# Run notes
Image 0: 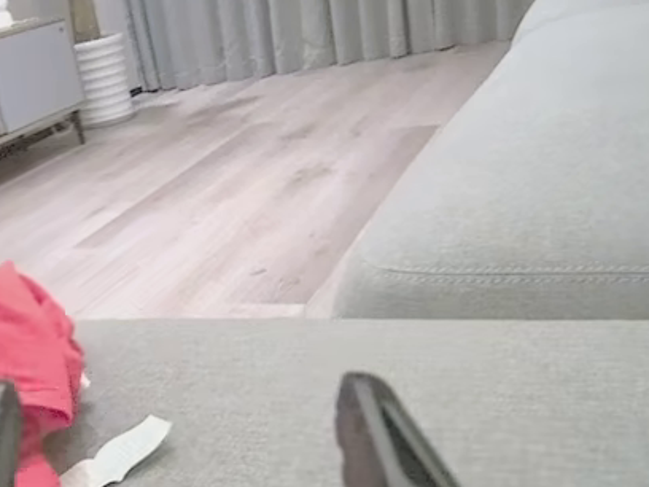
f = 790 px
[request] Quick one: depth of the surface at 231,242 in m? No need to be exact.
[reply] Roughly 1.7 m
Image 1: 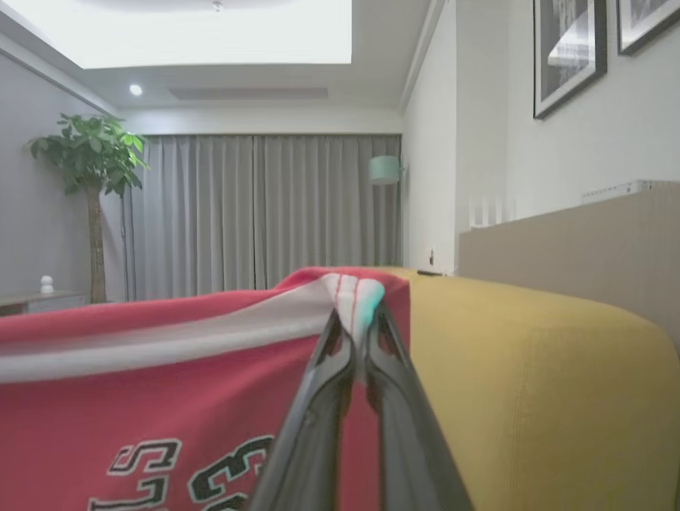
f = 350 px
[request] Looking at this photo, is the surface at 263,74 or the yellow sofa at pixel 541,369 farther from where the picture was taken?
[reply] The surface at 263,74
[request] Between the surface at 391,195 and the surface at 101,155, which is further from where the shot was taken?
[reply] The surface at 391,195
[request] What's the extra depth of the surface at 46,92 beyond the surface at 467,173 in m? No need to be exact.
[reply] Roughly 1.0 m
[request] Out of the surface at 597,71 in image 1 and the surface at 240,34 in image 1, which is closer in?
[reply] The surface at 597,71 in image 1
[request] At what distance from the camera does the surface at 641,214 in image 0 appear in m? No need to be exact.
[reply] Roughly 0.6 m
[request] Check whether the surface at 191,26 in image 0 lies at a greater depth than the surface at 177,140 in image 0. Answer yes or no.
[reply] Yes
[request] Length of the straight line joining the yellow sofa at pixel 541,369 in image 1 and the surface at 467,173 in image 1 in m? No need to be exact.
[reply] Roughly 1.5 m
